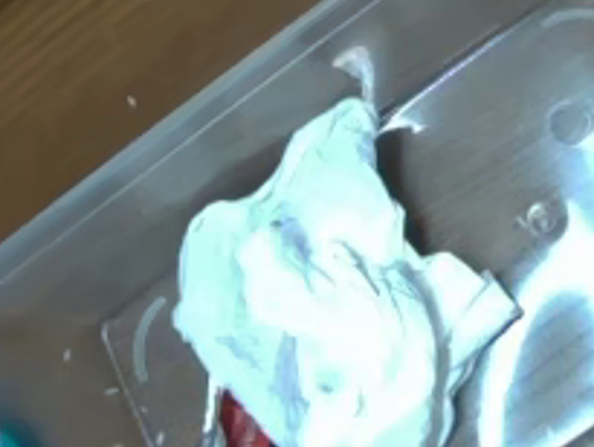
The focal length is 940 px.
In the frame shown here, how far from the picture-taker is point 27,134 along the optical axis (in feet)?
1.68

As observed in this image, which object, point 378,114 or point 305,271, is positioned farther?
point 378,114

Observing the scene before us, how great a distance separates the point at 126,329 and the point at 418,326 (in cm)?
15.6

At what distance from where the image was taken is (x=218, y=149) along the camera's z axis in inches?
15.34

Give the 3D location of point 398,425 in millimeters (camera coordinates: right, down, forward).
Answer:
(41, 78, 380)

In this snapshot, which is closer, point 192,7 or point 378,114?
point 378,114

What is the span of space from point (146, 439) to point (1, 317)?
96mm

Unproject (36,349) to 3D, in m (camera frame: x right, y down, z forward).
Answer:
(-0.125, 0.059, 0.487)

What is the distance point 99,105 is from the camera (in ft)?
1.62

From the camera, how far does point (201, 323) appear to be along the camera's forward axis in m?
0.41

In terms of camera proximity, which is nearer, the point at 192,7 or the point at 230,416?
the point at 230,416

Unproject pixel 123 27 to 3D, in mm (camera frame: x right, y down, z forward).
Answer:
(-90, -103, 496)

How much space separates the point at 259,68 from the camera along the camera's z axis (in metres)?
0.35

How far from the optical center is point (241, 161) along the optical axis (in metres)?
0.41

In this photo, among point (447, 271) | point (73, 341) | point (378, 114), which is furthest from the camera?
point (73, 341)

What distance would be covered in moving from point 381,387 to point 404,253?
5.3cm

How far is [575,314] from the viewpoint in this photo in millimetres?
385

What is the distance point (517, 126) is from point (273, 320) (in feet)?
0.43

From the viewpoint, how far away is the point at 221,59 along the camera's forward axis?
470 mm

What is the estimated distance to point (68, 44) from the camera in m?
0.51

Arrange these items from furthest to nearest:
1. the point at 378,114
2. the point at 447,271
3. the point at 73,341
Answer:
the point at 73,341 > the point at 378,114 > the point at 447,271

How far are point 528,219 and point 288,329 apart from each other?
0.11 m

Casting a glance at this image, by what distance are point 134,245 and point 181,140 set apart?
0.08 meters
